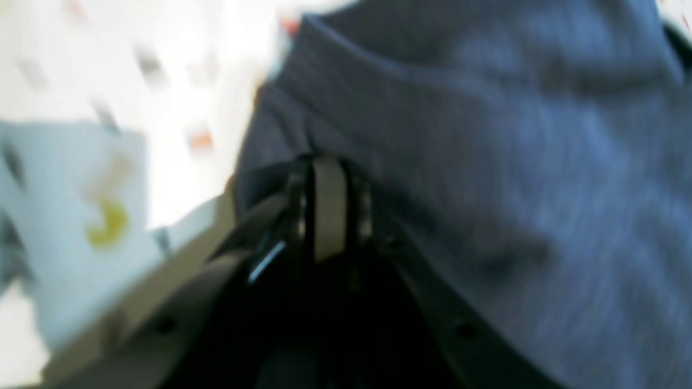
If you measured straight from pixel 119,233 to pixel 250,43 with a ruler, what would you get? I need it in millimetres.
roughly 71 millimetres
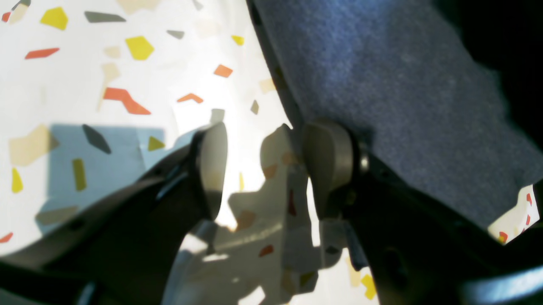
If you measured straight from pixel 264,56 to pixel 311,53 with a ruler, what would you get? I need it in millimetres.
roughly 31 millimetres
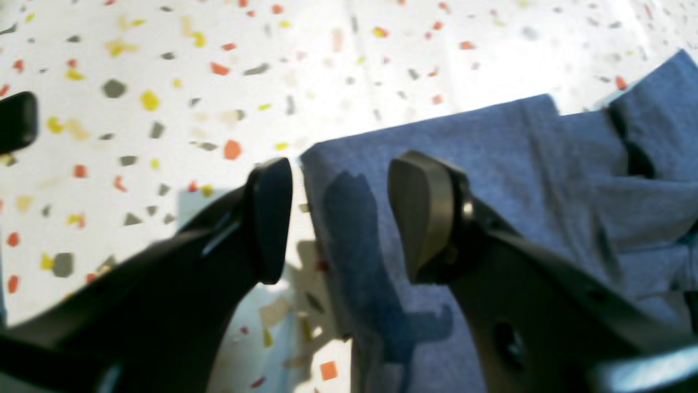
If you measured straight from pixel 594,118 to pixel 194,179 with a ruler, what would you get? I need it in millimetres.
roughly 284 millimetres
